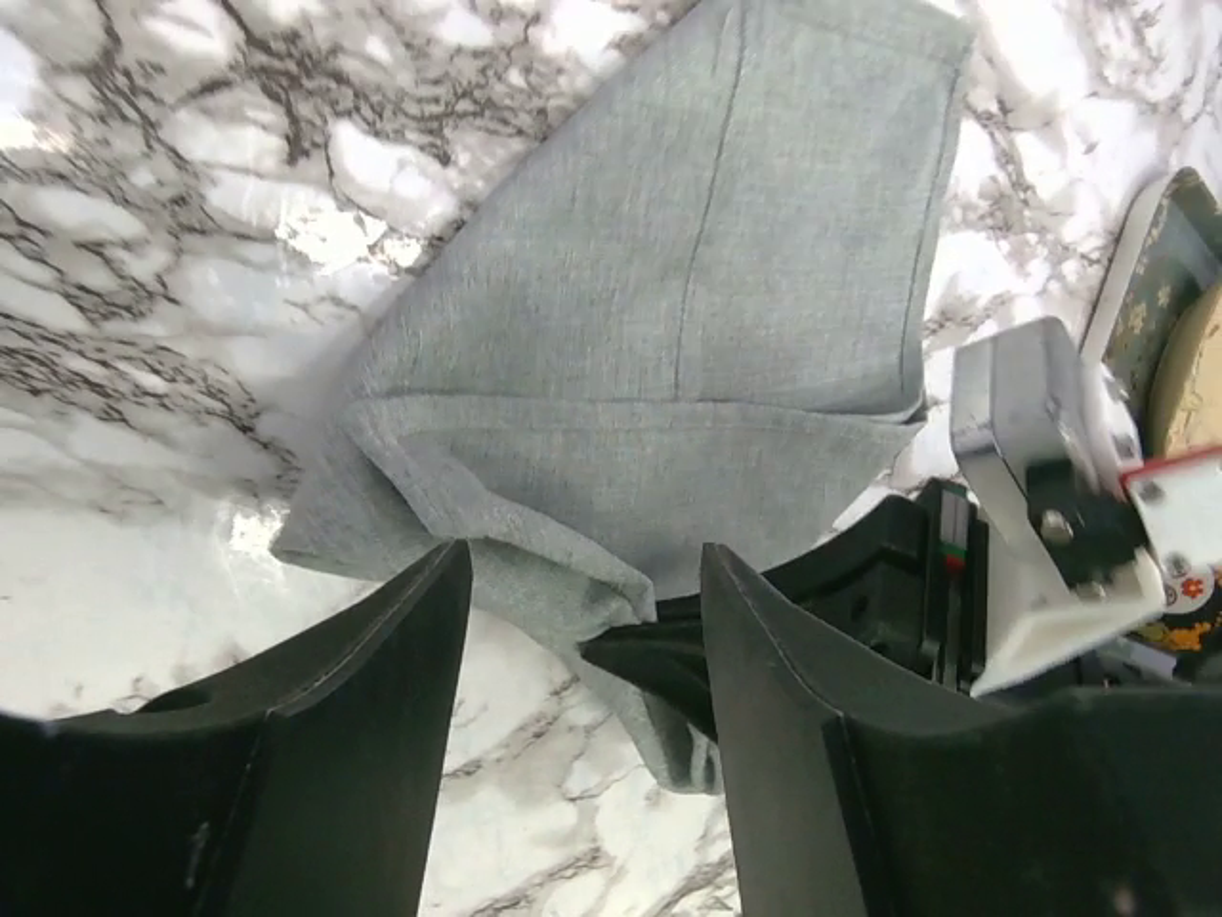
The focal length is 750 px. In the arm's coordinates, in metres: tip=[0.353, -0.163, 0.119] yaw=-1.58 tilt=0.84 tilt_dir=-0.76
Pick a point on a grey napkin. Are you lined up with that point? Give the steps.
Grey napkin: at (655, 358)
Spot straight below the gripper: (446, 483)
Error right in the picture ≈ 0.101 m
Error up in the picture ≈ 0.020 m
Picture right, in the arm's axes = (cos(yaw), sin(yaw)) = (cos(-1.58), sin(-1.58)) = (-0.009, -1.000)
Picture up, in the arm's axes = (-sin(yaw), cos(yaw)) = (1.000, -0.009)
Move = error right × picture right + error up × picture up = 0.101 × (-0.009, -1.000) + 0.020 × (1.000, -0.009) = (0.019, -0.101) m
New position = tip + move = (0.353, -0.163) + (0.019, -0.101) = (0.372, -0.264) m
Length of the move = √(0.019² + (-0.101)²) = 0.103 m
Lined up (within 0.02 m)? 0.103 ≥ 0.02, so no
